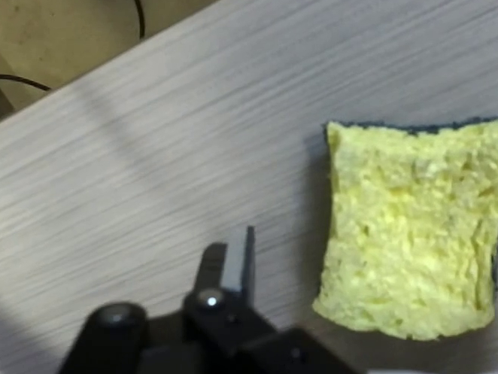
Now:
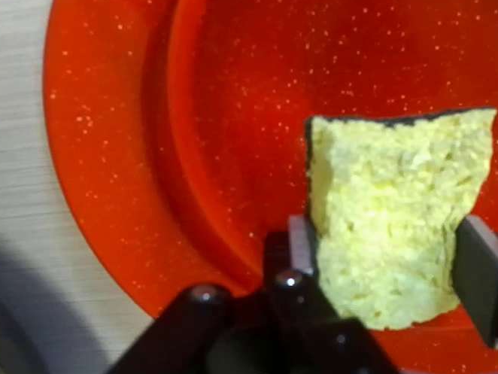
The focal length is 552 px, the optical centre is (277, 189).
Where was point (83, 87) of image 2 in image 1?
out of view
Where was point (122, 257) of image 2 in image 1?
out of view
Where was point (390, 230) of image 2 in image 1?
moved
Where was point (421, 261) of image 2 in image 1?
moved
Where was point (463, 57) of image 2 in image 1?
out of view
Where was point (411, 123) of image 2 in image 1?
moved
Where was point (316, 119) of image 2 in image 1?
moved
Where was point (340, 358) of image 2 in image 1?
on the gripper
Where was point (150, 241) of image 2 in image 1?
out of view
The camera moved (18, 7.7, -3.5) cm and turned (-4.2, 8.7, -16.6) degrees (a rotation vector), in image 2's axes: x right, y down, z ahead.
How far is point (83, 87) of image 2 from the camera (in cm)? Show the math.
Match in image 1: out of view, so can't triangulate
Depth by eye ≈ 20.1 cm
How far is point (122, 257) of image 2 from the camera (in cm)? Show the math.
Match in image 1: out of view, so can't triangulate
Depth by eye ≈ 23.4 cm
